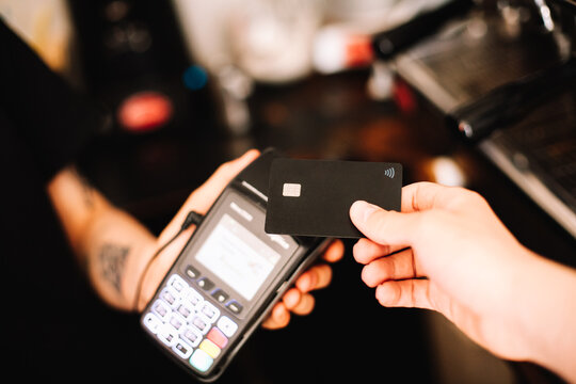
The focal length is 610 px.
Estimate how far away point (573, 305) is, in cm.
33.2
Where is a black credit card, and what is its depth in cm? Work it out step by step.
Pixel: (326, 194)
Edge pixels: (268, 205), (401, 181)
Apparent span = sqrt((401 - 268)**2 + (205 - 181)**2) = 135 px
True span ~ 8.4 cm
Distance = focal length * true span / apparent span = 610 * 8.4 / 135 = 38.0 cm
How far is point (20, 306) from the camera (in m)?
0.447
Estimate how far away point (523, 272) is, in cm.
33.8
